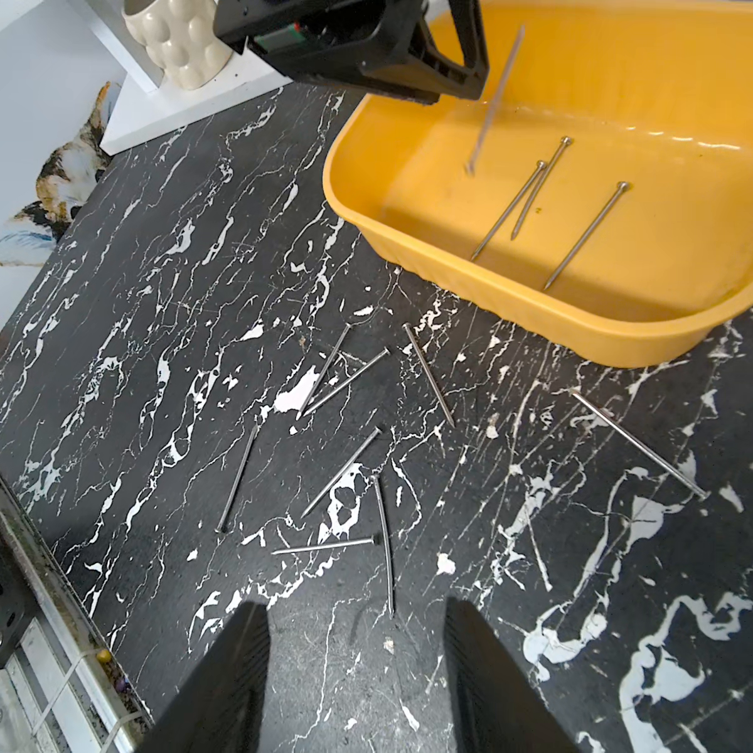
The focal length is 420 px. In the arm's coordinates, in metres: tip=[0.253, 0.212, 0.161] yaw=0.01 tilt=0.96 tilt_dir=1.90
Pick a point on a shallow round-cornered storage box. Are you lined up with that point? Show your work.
Shallow round-cornered storage box: at (715, 103)
Spot straight below the gripper: (475, 604)
Gap right in the image ≈ 0.156 m
Gap up in the image ≈ 0.228 m
Image right, in the arm's axes = (cos(yaw), sin(yaw)) = (cos(0.01), sin(0.01)) = (1.000, 0.010)
Image up, in the arm's axes = (-sin(yaw), cos(yaw)) = (-0.010, 1.000)
Move = gap right × image right + gap up × image up = 0.156 × (1.000, 0.010) + 0.228 × (-0.010, 1.000) = (0.154, 0.230) m
New position = tip + move = (0.253, 0.212) + (0.154, 0.230) = (0.407, 0.442) m
Length of the move = √(0.154² + 0.230²) = 0.277 m
Lined up (within 0.02 m)? 0.277 ≥ 0.02, so no
